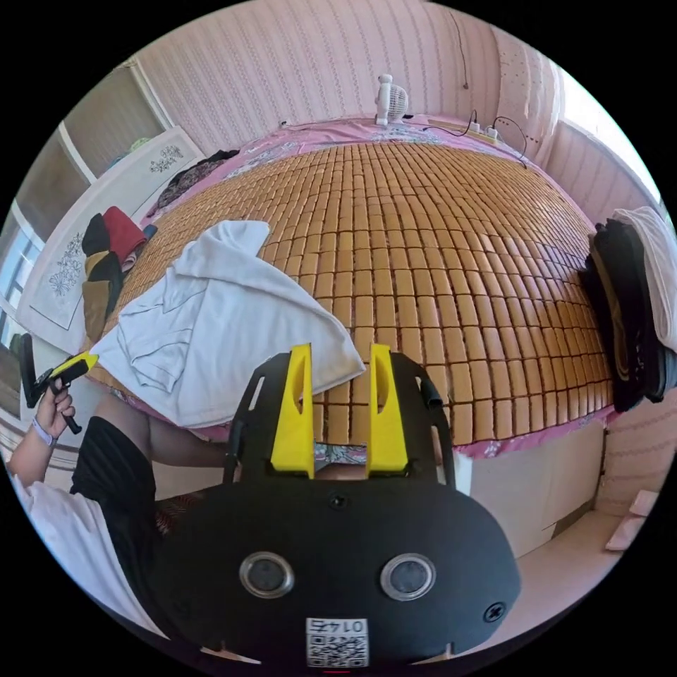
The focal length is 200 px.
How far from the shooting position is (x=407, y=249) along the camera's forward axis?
219mm

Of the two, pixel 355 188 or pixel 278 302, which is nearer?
pixel 278 302

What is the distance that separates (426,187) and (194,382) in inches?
18.72

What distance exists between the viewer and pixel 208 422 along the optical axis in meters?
0.184

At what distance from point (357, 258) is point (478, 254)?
15.7 centimetres

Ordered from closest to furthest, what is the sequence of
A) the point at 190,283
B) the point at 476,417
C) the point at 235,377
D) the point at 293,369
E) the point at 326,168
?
the point at 293,369 → the point at 476,417 → the point at 235,377 → the point at 190,283 → the point at 326,168

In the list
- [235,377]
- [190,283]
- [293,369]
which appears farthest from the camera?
[190,283]

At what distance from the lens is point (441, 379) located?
0.525 ft

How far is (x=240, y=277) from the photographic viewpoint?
0.775ft

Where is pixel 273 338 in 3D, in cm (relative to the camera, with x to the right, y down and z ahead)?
(-7.0, -0.7, 20.3)

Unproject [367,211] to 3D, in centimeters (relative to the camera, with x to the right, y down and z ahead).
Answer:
(4.1, -20.6, 26.1)

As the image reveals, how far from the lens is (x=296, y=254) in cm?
24.5

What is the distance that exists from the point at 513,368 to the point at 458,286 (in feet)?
0.337

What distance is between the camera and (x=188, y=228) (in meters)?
0.383

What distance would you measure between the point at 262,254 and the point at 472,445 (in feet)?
1.139

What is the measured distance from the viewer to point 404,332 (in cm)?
18.1

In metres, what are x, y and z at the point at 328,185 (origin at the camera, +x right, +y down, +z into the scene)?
(-0.023, -0.316, 0.315)

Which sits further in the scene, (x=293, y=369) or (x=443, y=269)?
(x=443, y=269)

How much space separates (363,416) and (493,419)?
4.72 inches

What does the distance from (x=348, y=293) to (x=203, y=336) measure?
19.2cm

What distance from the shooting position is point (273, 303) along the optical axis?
0.220m

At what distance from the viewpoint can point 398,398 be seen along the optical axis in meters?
0.079

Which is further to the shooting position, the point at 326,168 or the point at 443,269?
the point at 326,168
